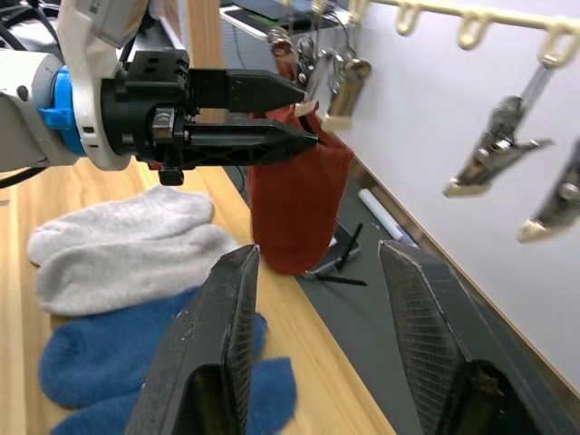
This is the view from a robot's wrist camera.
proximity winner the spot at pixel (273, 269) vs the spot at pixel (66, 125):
The spot at pixel (66, 125)
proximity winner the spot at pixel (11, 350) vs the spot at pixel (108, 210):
The spot at pixel (11, 350)
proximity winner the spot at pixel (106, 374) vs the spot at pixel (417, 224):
The spot at pixel (106, 374)
